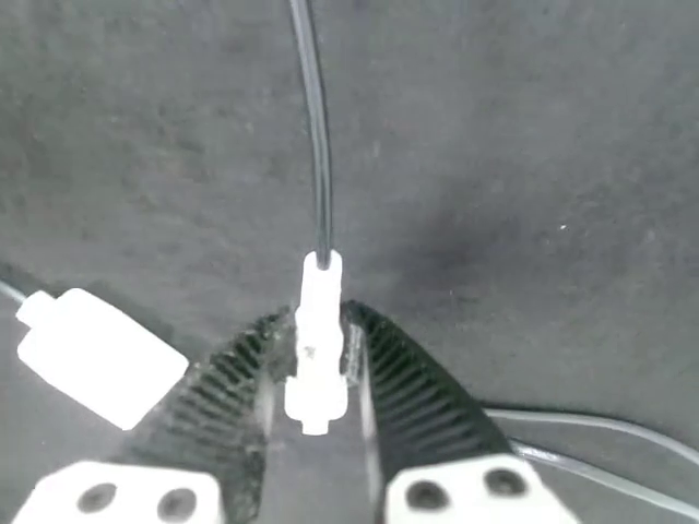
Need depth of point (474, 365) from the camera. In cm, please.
17.7cm.

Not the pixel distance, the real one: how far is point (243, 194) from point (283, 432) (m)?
0.106m.

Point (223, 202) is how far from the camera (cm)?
14.9cm.

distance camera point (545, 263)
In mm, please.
153mm.

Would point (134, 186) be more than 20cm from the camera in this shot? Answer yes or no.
No.

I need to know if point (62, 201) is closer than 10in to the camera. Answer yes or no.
Yes.

